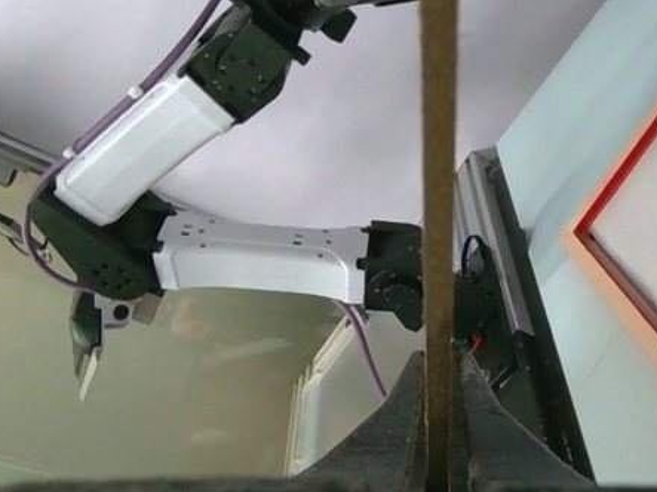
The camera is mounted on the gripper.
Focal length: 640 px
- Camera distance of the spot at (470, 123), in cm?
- 87.0 centimeters
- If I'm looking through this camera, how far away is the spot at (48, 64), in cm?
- 87.7 centimeters
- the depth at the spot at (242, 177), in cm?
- 96.1 centimeters
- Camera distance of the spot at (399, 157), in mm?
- 916 millimeters
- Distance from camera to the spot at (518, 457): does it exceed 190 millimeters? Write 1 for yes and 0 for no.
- 0
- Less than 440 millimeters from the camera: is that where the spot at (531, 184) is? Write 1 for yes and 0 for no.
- 0
